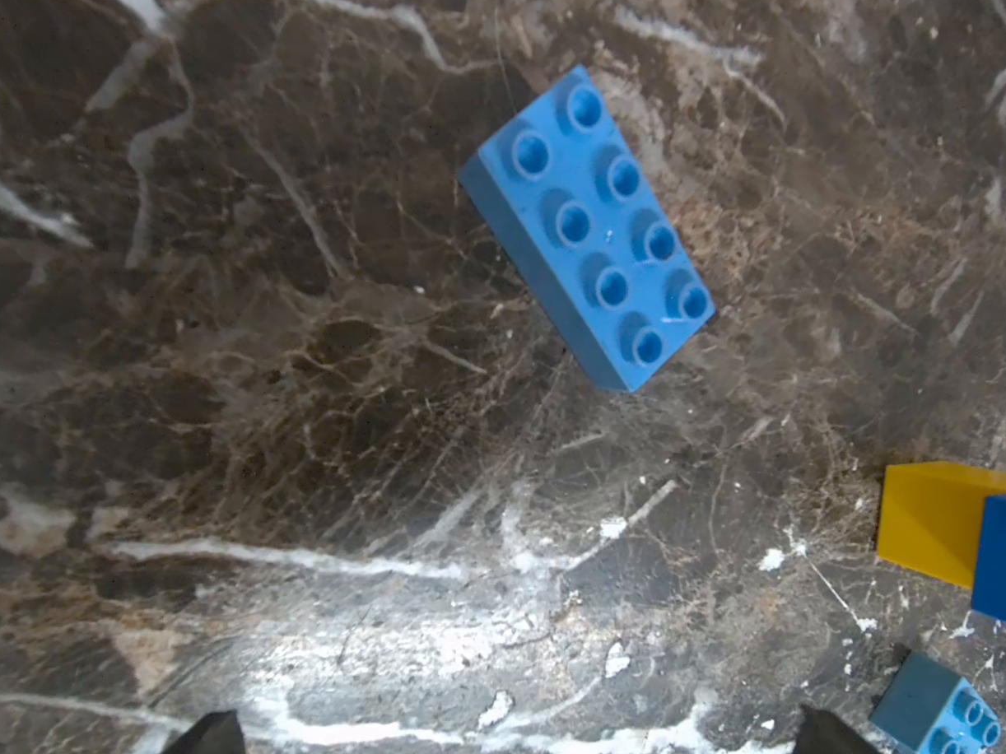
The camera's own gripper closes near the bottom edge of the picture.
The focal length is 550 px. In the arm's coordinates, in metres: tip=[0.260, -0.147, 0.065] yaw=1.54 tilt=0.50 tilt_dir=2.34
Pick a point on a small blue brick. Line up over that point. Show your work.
Small blue brick: at (553, 179)
Going straight down, the gripper lands at: (441, 611)
Offset right in the picture ≈ 0.022 m
Offset up in the picture ≈ 0.100 m
Picture right, in the arm's axes = (cos(yaw), sin(yaw)) = (cos(1.54), sin(1.54)) = (0.031, 1.000)
Picture up, in the arm's axes = (-sin(yaw), cos(yaw)) = (-1.000, 0.031)
Move = offset right × picture right + offset up × picture up = 0.022 × (0.031, 1.000) + 0.100 × (-1.000, 0.031) = (-0.099, 0.025) m
New position = tip + move = (0.260, -0.147) + (-0.099, 0.025) = (0.161, -0.122) m
Distance to move = √((-0.099)² + 0.025²) = 0.102 m
Already lined up (within 0.02 m)? 0.102 ≥ 0.02, so no
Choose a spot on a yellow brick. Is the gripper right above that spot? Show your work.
Yellow brick: at (932, 498)
Going straight down, the gripper lands at: (441, 611)
Offset right in the picture ≈ 0.158 m
Offset up in the picture ≈ 0.021 m
Picture right, in the arm's axes = (cos(yaw), sin(yaw)) = (cos(1.54), sin(1.54)) = (0.031, 1.000)
Picture up, in the arm's axes = (-sin(yaw), cos(yaw)) = (-1.000, 0.031)
Move = offset right × picture right + offset up × picture up = 0.158 × (0.031, 1.000) + 0.021 × (-1.000, 0.031) = (-0.016, 0.159) m
New position = tip + move = (0.260, -0.147) + (-0.016, 0.159) = (0.244, 0.012) m
Distance to move = √((-0.016)² + 0.159²) = 0.160 m
Lined up (within 0.02 m)? 0.160 ≥ 0.02, so no
